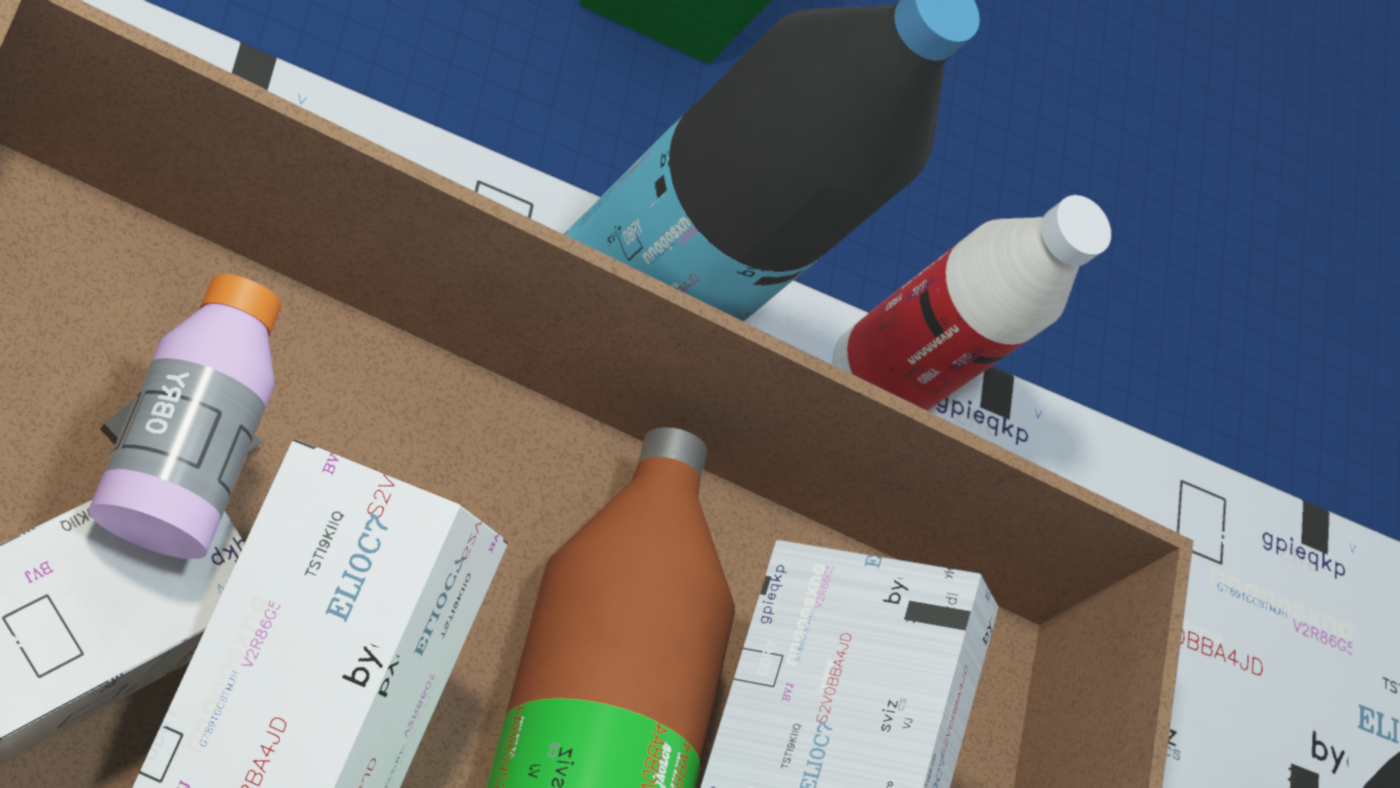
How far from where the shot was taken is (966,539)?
132.1 centimetres

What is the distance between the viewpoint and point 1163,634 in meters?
1.265

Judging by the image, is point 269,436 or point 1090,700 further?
point 1090,700

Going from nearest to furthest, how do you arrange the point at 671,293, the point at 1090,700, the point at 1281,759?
the point at 671,293
the point at 1090,700
the point at 1281,759

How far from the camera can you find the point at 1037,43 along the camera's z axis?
288.4cm

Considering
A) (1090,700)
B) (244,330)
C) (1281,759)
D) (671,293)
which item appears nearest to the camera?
(244,330)

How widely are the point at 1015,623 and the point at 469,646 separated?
12.03 inches

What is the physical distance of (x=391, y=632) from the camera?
103.5 centimetres

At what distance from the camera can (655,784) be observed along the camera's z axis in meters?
1.134

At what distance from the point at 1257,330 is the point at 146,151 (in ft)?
6.191

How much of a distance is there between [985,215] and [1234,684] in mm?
1363

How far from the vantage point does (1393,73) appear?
3.149m

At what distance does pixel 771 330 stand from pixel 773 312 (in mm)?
11

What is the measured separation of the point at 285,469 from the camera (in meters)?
1.062

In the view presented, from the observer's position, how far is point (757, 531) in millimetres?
1317

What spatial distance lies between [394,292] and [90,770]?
10.33 inches

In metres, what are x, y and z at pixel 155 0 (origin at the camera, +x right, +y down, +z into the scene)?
(-0.478, -0.345, 2.375)

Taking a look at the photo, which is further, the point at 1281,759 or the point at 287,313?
the point at 1281,759

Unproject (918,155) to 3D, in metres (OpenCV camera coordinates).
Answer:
(0.091, -0.100, 1.130)

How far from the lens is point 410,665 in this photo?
1054mm

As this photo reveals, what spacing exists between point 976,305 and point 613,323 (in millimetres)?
181

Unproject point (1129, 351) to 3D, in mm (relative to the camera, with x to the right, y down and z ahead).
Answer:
(440, -44, 2774)

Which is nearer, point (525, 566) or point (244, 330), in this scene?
point (244, 330)
